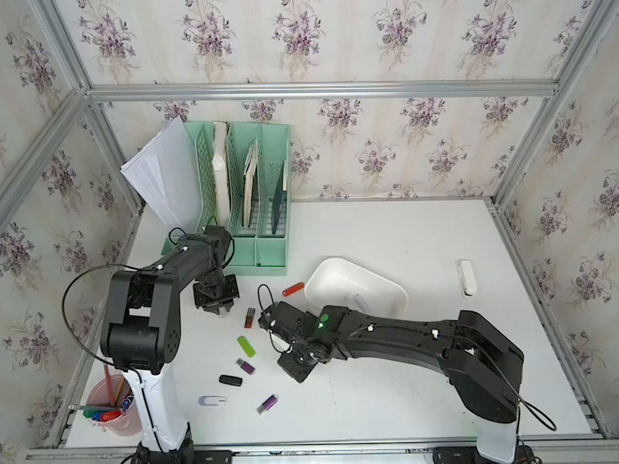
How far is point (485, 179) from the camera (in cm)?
124.1
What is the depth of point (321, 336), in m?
0.608
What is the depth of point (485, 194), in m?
1.284
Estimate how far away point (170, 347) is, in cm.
53.6
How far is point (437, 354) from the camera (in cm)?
48.7
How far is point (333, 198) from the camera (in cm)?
128.0
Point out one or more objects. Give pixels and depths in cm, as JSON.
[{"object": "black usb flash drive", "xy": [236, 381], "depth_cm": 86.2}, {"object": "white paper stack", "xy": [176, 191], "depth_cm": 99.2}, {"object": "green usb flash drive", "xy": [247, 348], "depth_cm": 91.2}, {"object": "purple silver small usb drive", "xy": [246, 366], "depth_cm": 88.5}, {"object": "silver white swivel usb drive", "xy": [212, 401], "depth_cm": 82.6}, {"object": "white book in organizer", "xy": [220, 191], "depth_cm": 100.9}]
